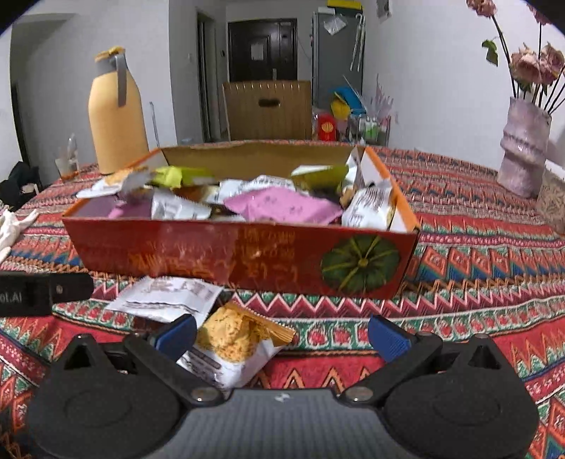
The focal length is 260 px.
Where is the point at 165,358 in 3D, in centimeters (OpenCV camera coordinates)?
(-3.6, 3.1, 7.0)

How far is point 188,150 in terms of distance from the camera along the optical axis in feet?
1.202

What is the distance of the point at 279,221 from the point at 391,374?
0.533 ft

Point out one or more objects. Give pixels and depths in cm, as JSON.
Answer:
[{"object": "yellow thermos jug", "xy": [117, 131], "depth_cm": 45.3}, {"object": "orange-red cardboard box", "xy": [198, 254], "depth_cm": 19.5}, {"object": "white printed packet", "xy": [170, 297], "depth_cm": 18.3}]

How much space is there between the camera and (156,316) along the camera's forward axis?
167 mm

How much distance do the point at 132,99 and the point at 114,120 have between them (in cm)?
6.3

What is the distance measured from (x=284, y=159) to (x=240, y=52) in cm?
463.3

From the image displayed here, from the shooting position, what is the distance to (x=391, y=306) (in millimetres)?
201

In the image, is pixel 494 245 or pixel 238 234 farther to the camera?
pixel 494 245

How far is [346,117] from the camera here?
2197 millimetres

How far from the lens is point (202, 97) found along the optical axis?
9.781 ft

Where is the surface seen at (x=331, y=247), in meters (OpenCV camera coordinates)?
(0.032, -0.005, 0.176)

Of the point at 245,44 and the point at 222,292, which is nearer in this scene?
the point at 222,292

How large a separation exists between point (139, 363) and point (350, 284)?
0.530 feet

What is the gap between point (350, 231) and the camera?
16.6cm

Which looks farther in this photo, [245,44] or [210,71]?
[245,44]

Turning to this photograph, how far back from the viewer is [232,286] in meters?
0.216

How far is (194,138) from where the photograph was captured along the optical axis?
2908 mm
